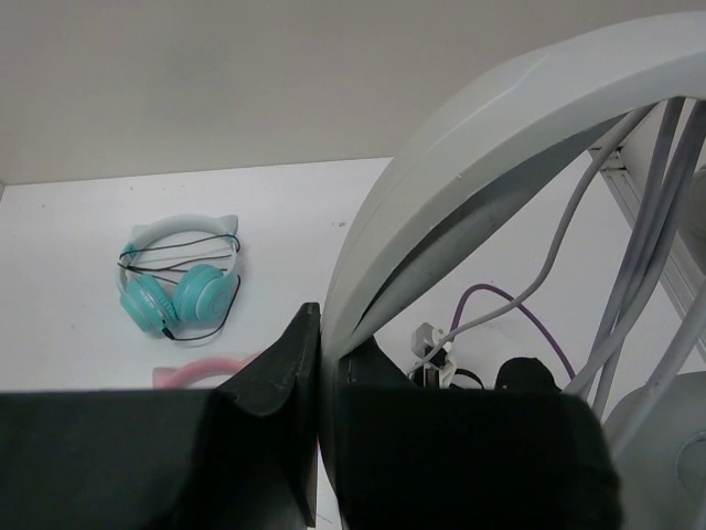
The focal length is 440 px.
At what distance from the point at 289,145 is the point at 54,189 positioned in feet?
1.363

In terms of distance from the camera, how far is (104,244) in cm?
69.9

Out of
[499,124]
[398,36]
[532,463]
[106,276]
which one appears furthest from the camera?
[106,276]

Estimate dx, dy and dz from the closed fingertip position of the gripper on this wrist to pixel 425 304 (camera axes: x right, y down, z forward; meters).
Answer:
(0.119, 0.038, 0.532)

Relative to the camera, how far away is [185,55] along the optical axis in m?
0.588

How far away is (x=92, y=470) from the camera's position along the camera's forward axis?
0.031 metres

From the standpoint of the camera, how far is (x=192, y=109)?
666mm

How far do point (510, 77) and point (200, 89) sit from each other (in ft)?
2.127

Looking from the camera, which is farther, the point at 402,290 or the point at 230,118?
the point at 230,118

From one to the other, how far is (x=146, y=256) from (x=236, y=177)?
0.211 m

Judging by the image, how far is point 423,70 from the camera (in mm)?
665

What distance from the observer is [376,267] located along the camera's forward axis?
0.302 ft

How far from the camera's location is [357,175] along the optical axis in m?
0.800

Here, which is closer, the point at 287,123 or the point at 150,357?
the point at 150,357

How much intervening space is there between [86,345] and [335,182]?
47.3cm

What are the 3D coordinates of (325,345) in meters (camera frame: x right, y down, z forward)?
(-0.007, 0.018, 0.105)

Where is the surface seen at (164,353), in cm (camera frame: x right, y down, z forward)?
(-27.0, 12.2, 61.9)

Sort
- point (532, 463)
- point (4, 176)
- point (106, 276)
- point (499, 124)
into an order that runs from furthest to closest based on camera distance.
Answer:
point (4, 176) > point (106, 276) > point (499, 124) > point (532, 463)

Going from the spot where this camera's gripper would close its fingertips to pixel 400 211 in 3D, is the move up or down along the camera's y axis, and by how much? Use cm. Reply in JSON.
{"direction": "up", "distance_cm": 2.8}

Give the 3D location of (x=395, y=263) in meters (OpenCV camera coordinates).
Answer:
(0.009, -0.001, 0.091)

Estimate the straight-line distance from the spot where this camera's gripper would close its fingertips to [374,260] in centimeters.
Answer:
6.2

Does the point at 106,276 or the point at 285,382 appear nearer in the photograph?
the point at 285,382

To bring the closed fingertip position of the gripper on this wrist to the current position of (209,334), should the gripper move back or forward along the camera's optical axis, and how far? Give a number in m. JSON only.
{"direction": "forward", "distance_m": 0.486}

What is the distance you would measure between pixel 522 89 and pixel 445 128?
16 mm

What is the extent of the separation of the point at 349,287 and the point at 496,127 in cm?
4.4

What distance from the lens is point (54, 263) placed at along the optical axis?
0.677 meters

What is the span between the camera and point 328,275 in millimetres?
696
